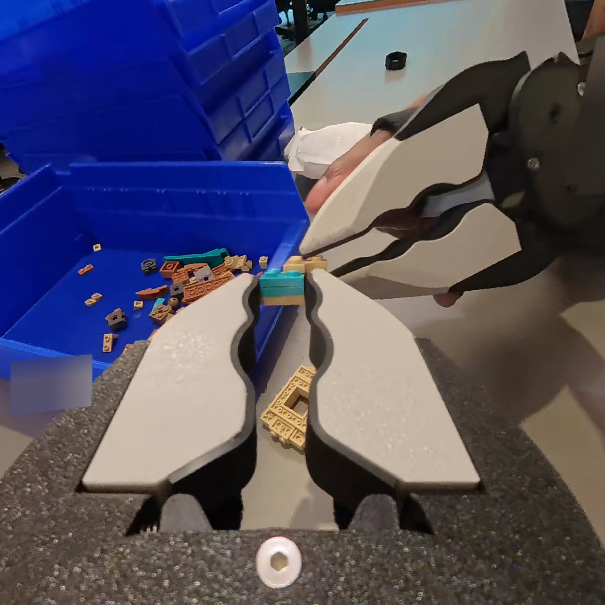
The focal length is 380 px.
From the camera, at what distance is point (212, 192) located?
1.142ft

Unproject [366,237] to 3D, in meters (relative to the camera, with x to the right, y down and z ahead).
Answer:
(0.064, -0.067, 0.393)

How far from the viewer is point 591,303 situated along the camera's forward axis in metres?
0.30

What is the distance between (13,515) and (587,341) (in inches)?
12.90

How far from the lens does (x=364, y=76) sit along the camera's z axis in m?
0.93

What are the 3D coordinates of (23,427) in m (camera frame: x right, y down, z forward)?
(-0.222, 0.099, 0.288)

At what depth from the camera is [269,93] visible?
17.35 inches

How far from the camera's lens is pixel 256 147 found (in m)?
0.44

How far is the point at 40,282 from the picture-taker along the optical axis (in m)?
0.39

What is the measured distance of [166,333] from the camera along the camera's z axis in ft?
0.31

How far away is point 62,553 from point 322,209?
0.13 meters

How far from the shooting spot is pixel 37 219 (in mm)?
386

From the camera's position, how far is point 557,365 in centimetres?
26.6

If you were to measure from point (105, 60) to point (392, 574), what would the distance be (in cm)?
40.6

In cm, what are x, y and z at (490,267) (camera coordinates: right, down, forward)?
(8.0, -1.5, 16.8)
